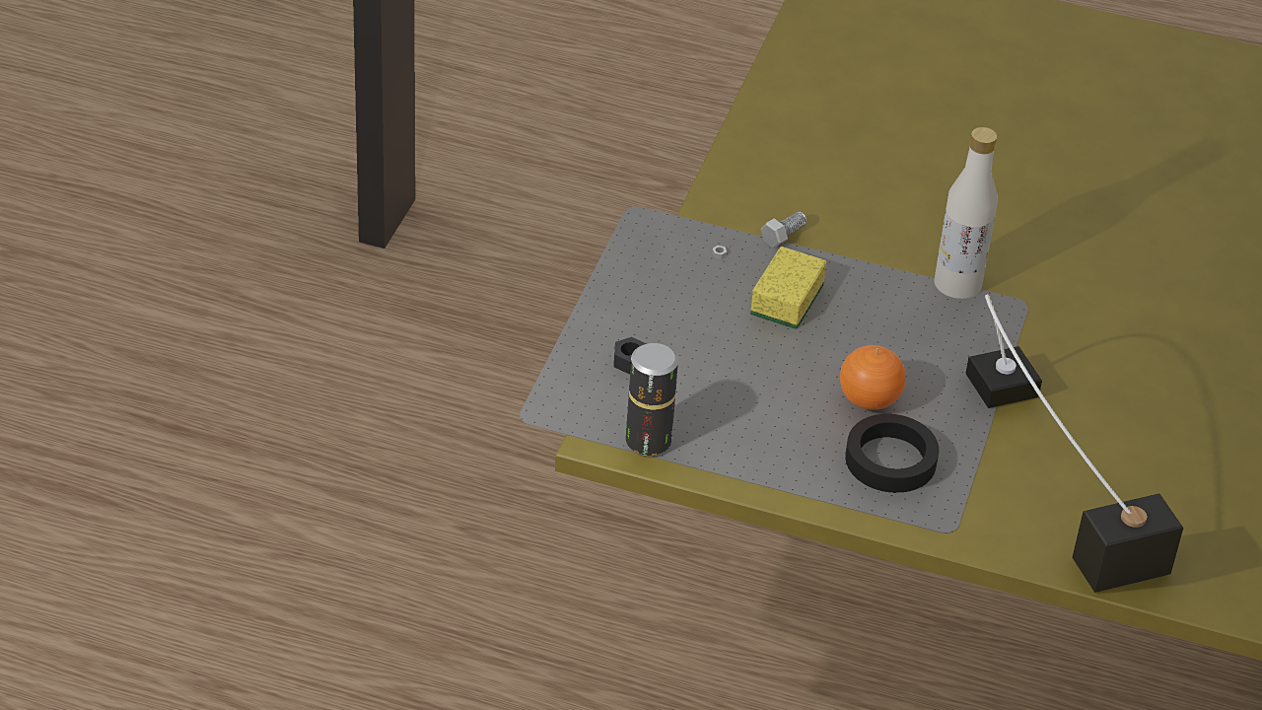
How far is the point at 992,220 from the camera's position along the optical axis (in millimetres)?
3203

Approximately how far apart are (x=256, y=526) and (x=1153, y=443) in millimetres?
1576

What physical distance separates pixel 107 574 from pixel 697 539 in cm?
90.8

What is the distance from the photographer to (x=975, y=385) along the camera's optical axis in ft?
10.315

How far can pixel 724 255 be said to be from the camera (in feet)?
10.832

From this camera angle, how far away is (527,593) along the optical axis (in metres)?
4.040

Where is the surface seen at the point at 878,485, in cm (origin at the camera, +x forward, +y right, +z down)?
(301.0, 28.2, 14.8)

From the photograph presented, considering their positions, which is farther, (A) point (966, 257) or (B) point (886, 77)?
(B) point (886, 77)

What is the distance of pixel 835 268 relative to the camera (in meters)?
3.300

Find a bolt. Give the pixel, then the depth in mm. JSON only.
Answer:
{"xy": [782, 229], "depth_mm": 3307}

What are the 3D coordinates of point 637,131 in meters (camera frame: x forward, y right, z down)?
(4.907, 0.012, -0.414)

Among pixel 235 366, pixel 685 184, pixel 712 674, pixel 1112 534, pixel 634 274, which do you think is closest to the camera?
pixel 1112 534

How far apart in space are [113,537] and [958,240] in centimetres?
153.6

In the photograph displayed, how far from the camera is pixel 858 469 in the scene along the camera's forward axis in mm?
3016

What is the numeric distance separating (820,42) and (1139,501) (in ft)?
3.273

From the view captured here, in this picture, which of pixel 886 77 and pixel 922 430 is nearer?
pixel 922 430

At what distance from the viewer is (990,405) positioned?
3.121 meters

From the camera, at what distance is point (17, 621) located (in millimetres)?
3945
